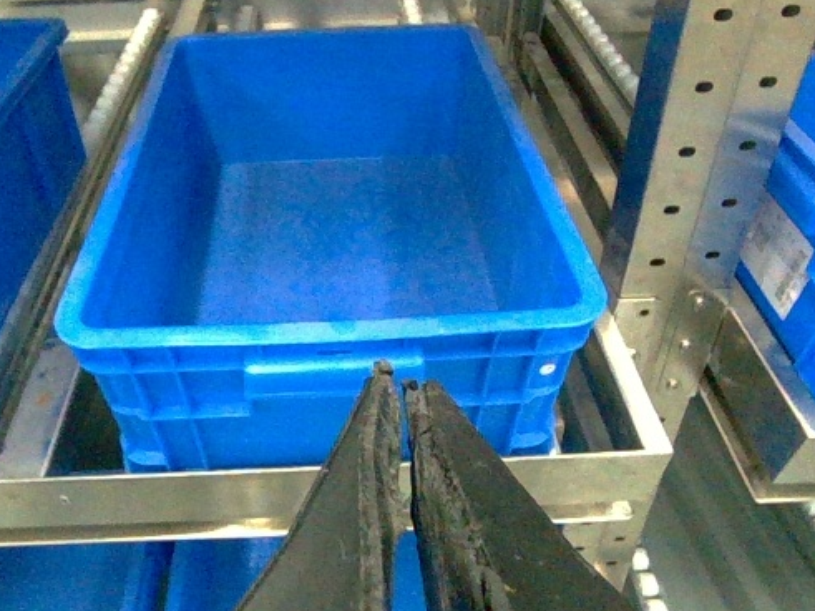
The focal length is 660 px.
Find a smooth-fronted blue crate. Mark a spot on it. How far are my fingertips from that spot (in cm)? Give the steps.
Where the fingertips would meet: at (401, 401), depth ~ 10.0 cm
Smooth-fronted blue crate: at (329, 203), depth ~ 74.1 cm
Forward = object depth - fingertip depth = 74.1 - 10.0 = 64.1 cm
Right of the fingertips ~ -3.0 cm
Down from the fingertips ~ -7.8 cm
Distance = sqrt(forward**2 + right**2 + down**2) = sqrt(64.1**2 + (-3.0)**2 + (-7.8)**2) = 64.6 cm
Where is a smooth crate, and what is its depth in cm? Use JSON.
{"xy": [812, 279], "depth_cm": 47.1}
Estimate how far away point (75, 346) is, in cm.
36.8
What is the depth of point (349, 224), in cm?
70.9
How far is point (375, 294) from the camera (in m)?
0.627
